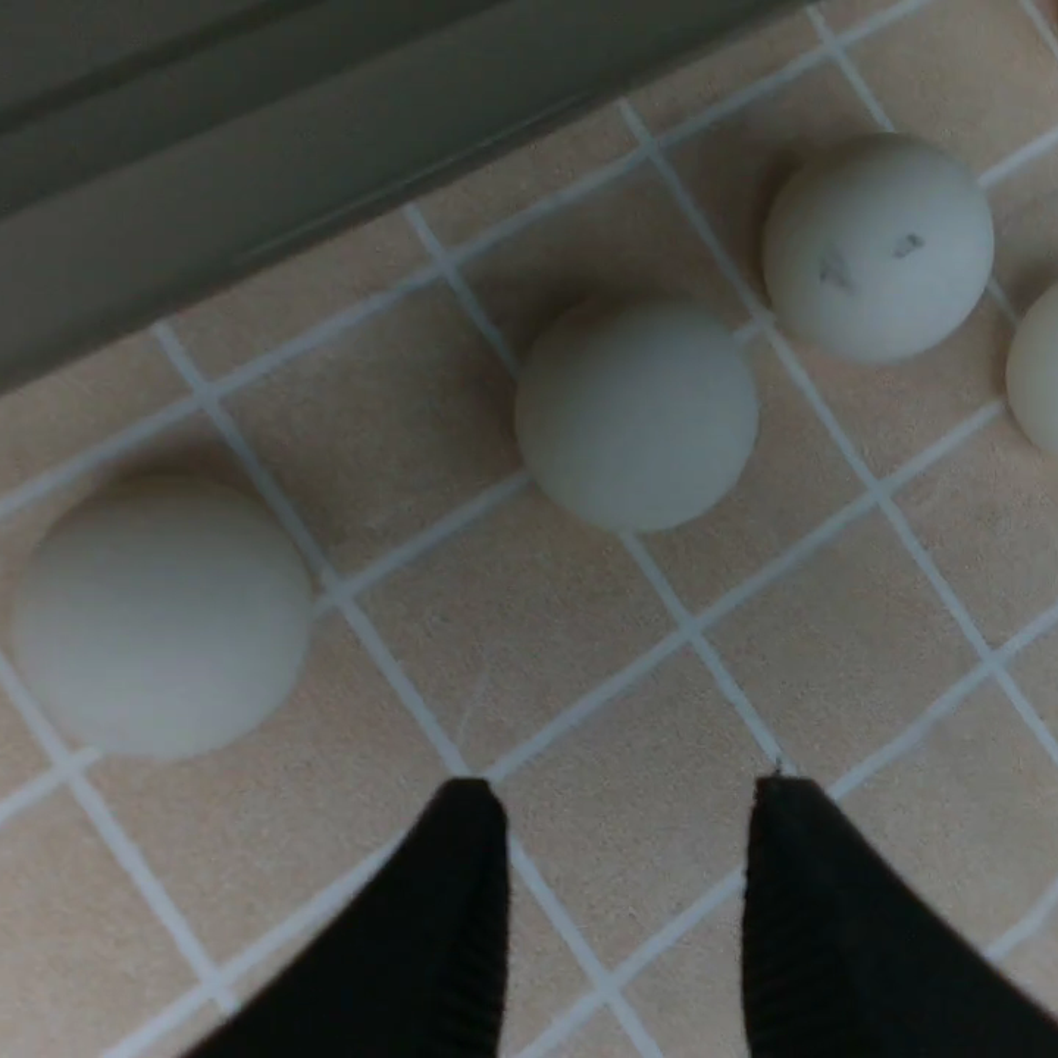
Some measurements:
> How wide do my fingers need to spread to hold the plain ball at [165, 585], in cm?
roughly 4.0 cm
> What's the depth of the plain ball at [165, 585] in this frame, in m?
roughly 0.183 m
